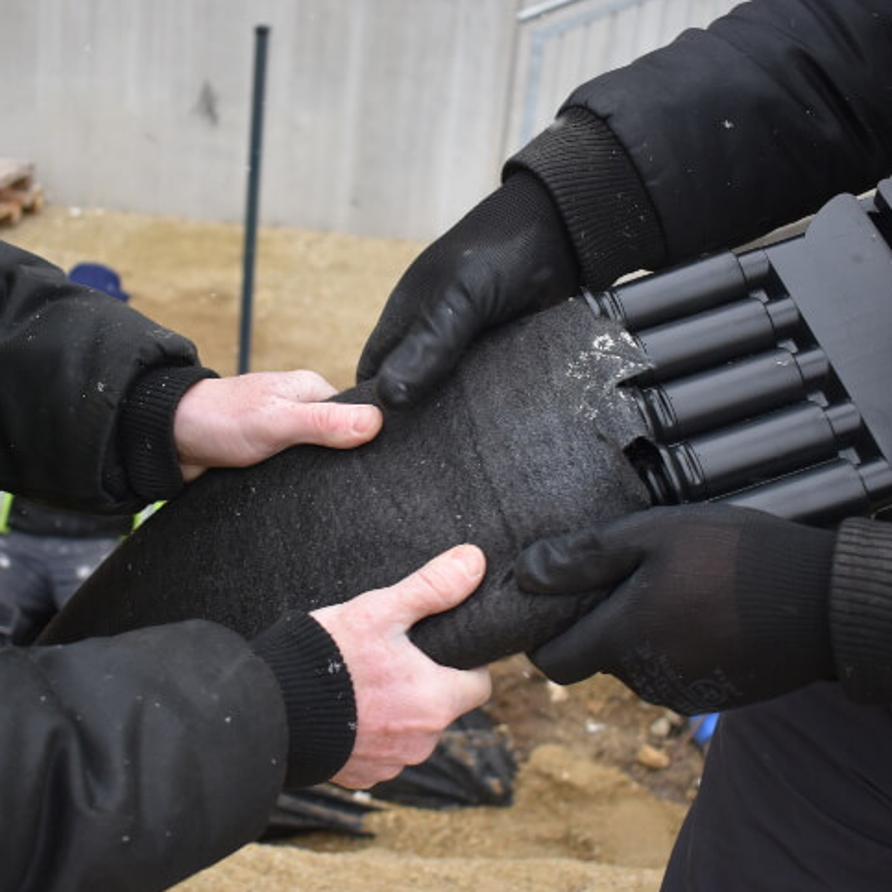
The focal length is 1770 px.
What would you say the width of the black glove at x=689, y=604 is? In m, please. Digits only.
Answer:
0.103
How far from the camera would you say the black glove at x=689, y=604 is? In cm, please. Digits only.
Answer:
86.8
